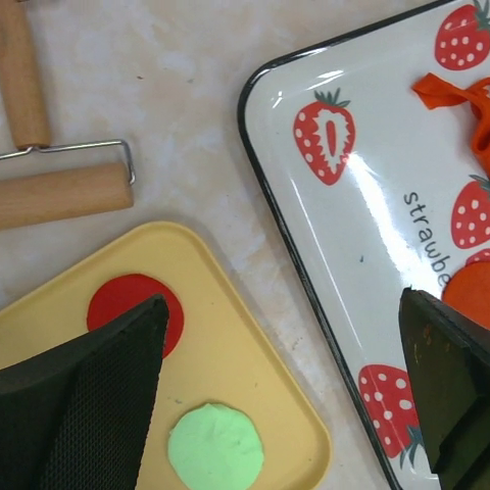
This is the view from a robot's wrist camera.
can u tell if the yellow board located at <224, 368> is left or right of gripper left
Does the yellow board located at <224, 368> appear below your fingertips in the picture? yes
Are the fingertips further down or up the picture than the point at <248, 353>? up
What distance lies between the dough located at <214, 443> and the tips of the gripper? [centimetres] 20
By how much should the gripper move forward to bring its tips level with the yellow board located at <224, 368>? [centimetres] 5
